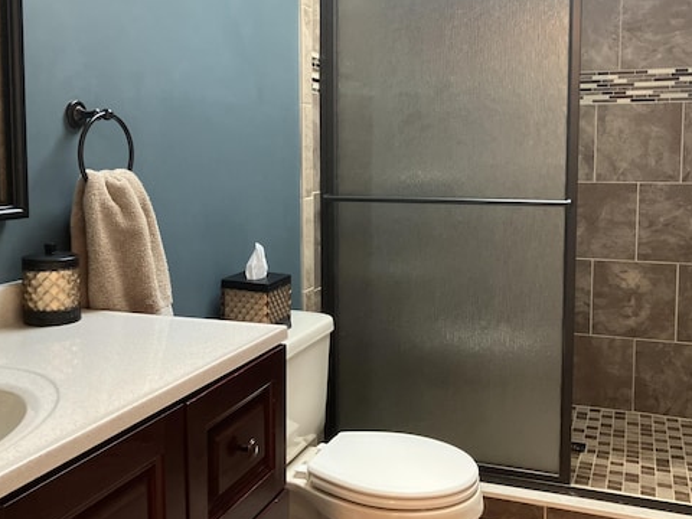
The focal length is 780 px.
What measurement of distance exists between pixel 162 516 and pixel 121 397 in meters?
0.17

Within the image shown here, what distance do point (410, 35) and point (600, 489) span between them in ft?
5.26

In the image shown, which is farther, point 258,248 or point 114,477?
point 258,248

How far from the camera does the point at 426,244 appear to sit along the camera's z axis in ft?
8.68

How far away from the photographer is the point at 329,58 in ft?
8.75

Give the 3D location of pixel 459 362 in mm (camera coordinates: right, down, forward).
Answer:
(379, 345, 2654)

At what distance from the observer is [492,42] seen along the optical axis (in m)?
2.46

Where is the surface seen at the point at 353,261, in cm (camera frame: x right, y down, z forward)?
(3, 1, 274)

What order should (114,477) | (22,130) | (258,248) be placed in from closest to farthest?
(114,477)
(22,130)
(258,248)

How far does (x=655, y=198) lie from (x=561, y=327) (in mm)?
1100

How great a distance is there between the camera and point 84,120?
1.52 metres

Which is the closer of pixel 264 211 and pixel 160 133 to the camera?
pixel 160 133

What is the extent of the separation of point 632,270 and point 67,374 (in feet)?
9.19

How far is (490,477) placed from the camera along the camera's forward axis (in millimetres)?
2641

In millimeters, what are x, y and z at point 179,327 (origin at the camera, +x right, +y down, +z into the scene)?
(-285, 117, 1334)

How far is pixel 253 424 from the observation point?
1.26 meters

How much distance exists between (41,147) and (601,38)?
8.46 ft

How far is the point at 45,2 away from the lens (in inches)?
55.5

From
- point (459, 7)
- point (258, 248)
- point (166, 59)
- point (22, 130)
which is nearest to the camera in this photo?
point (22, 130)

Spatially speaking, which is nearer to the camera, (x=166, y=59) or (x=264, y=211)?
(x=166, y=59)

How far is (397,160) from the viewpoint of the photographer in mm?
2647

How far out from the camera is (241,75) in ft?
7.01

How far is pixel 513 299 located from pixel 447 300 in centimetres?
22
